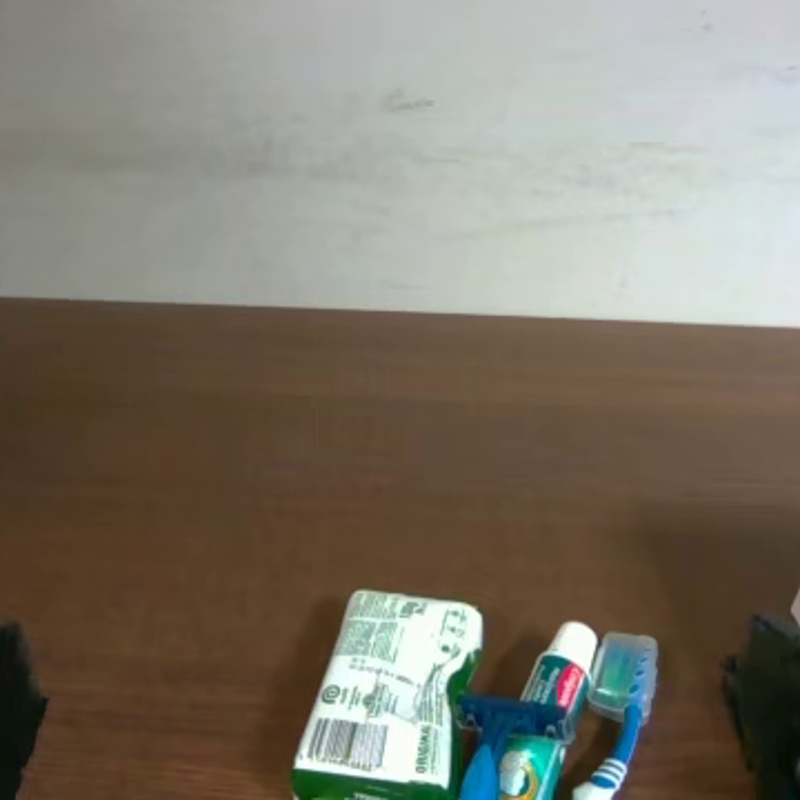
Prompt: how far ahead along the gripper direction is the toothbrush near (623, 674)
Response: 137 millimetres

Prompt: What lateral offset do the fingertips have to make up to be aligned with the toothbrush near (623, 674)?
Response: 93 millimetres to the right

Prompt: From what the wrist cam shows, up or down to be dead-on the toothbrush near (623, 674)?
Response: down

